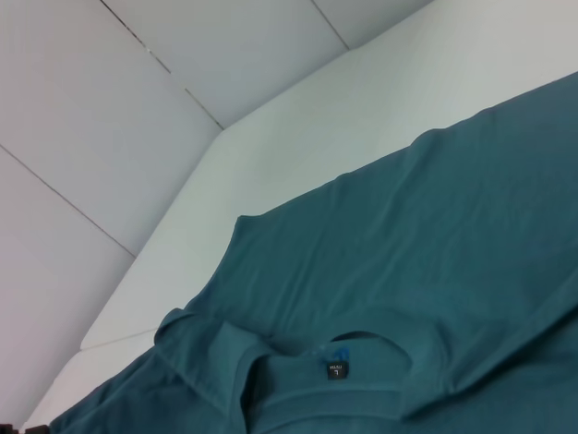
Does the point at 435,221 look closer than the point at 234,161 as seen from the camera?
Yes

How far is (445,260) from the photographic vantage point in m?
0.440

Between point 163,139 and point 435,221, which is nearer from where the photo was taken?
point 435,221

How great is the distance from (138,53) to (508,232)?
0.962 m

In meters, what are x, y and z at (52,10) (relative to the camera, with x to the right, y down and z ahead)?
(-0.439, -0.383, 1.053)

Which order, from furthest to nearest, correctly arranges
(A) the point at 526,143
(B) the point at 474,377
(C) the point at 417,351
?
(A) the point at 526,143, (C) the point at 417,351, (B) the point at 474,377

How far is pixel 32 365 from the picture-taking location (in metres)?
0.897

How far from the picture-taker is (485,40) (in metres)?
0.674

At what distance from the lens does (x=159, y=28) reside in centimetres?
112.5

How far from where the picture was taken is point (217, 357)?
53.6 cm

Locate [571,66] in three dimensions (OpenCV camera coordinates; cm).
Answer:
(25.6, -13.7, 51.1)

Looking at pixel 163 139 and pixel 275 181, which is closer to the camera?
pixel 275 181

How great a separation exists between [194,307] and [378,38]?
57.5 centimetres

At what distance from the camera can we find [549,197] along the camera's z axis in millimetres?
412

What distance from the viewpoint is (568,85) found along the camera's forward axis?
0.493 metres

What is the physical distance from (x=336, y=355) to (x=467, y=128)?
0.878 ft

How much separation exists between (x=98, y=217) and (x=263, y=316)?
57.3 centimetres

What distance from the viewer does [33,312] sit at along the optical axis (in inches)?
35.99

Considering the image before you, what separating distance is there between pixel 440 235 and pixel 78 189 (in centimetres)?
74.8

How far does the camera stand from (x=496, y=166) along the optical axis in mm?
481

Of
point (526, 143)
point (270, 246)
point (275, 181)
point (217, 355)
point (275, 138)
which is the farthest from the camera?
point (275, 138)

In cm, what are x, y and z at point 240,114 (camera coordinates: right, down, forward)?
(-10.7, -22.6, 123.9)

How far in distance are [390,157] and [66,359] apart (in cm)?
64.3
